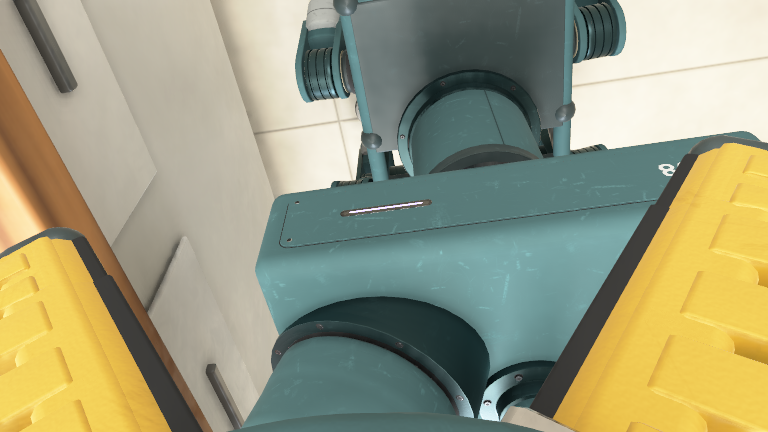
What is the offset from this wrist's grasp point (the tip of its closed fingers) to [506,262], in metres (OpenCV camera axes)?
(0.083, 0.025, 0.273)

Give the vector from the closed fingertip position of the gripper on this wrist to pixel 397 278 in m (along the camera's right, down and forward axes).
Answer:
(0.010, 0.037, 0.281)

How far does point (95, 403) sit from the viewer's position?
7.4 cm

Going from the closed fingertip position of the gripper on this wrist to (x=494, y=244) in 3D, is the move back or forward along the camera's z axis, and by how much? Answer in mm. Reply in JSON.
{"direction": "forward", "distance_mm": 266}

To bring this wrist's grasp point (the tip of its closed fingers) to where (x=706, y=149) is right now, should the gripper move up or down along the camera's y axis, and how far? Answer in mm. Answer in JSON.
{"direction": "up", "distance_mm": 18}

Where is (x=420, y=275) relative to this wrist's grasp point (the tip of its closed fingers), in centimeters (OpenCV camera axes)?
(2.5, 3.5, 28.0)

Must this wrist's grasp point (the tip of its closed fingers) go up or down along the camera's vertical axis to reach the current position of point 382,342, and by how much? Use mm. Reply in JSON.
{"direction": "down", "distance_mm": 80}

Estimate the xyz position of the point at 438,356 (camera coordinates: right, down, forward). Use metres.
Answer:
(0.037, 0.095, 0.389)

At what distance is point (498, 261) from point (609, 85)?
41.06 inches

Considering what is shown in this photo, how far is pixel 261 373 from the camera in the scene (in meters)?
1.022

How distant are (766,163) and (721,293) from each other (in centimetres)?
3.3

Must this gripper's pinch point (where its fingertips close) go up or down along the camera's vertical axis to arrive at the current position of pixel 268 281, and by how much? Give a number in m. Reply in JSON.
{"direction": "down", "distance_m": 0.039}

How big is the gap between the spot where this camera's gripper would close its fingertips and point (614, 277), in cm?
5.0

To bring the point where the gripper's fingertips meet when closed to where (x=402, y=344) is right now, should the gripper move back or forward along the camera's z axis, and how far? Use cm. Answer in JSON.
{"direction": "forward", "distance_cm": 26.7}

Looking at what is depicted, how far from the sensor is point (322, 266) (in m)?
0.395

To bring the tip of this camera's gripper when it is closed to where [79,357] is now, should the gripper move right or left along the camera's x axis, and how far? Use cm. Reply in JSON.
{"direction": "left", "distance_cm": 4.2}

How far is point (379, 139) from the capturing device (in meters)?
0.803

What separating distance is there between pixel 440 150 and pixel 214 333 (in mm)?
421

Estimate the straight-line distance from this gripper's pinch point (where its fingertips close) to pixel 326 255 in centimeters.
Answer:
28.1

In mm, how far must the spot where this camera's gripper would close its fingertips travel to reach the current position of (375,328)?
278
